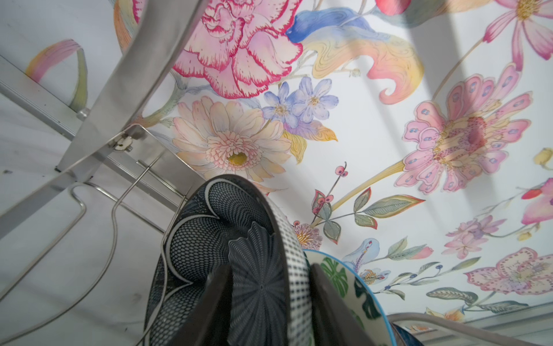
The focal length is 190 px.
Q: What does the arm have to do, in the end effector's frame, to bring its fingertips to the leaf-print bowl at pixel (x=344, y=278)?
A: right by 2.3 in; down by 2.1 in; forward by 1.3 in
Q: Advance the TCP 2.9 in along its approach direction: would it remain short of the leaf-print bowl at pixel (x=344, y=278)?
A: no
